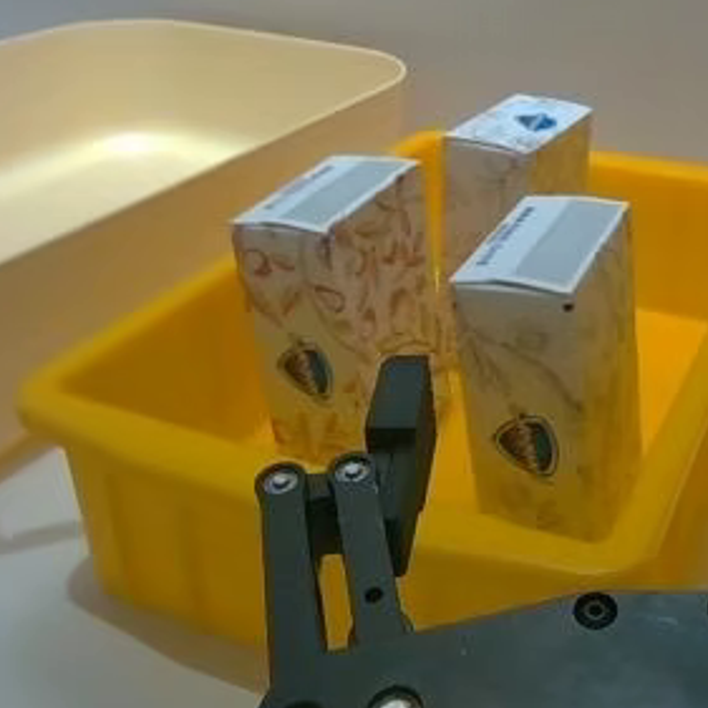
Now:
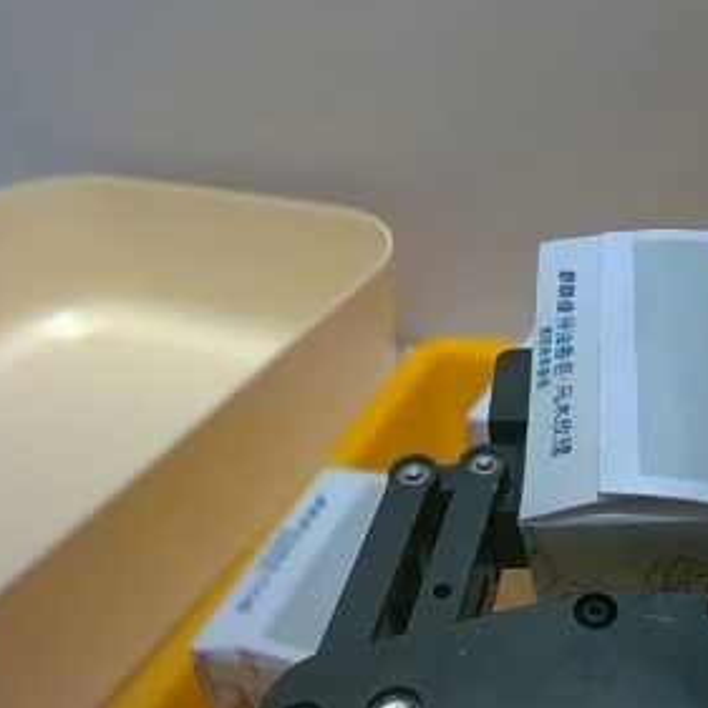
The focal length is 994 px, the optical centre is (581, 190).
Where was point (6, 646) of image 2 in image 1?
[87, 272]
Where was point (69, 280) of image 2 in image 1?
[131, 107]
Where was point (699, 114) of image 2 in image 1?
out of view
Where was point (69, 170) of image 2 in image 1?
[138, 15]
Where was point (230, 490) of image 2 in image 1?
hidden
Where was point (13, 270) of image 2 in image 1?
[86, 92]
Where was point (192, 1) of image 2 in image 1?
out of view
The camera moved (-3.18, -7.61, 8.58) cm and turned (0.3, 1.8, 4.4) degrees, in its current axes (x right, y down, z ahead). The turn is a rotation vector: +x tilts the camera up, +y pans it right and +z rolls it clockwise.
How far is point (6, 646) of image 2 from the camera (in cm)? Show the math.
In image 1: (87, 272)
Lens distortion: too large to triangulate
Estimated depth ≈ 26.0 cm
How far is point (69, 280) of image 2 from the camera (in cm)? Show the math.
In image 1: (131, 107)
Lens distortion: small
Corrected for the turn = (131, 107) rotated by (-0.3, -1.8, -4.4) degrees = (88, 148)
Disparity in y = 148 - 280 = -132 px
Pixels from centre = 148 - 190 = -42 px
Depth = (focal length × move down - pixels from centre × move ahead) / disparity = (994 × (-7.61) - (-42) × 8.58) / (-132) = (-7564.34 - (-360.36)) / (-132) = -7203.98 / (-132) = 54.6 cm
